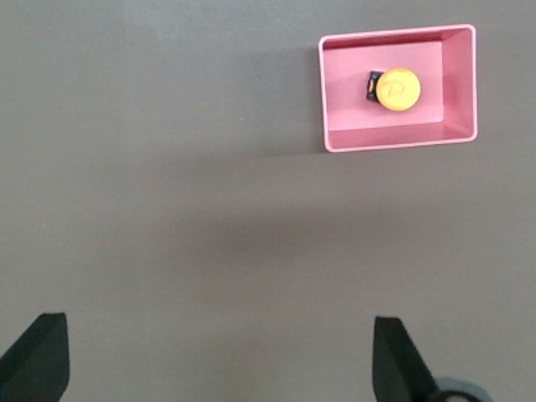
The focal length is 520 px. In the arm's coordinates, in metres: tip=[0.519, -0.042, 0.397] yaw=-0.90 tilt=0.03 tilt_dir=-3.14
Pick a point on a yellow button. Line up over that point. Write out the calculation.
Yellow button: at (398, 88)
Where the gripper would land: (253, 144)
Gap right in the picture ≈ 0.134 m
Gap up in the picture ≈ 0.062 m
Picture right, in the arm's axes = (cos(yaw), sin(yaw)) = (cos(-0.90), sin(-0.90)) = (0.622, -0.783)
Picture up, in the arm's axes = (-sin(yaw), cos(yaw)) = (0.783, 0.622)
Move = gap right × picture right + gap up × picture up = 0.134 × (0.622, -0.783) + 0.062 × (0.783, 0.622) = (0.132, -0.066) m
Target = tip + move = (0.519, -0.042) + (0.132, -0.066) = (0.651, -0.108) m
Distance to move = √(0.132² + (-0.066)²) = 0.148 m
Already lined up (within 0.02 m)? 0.148 ≥ 0.02, so no
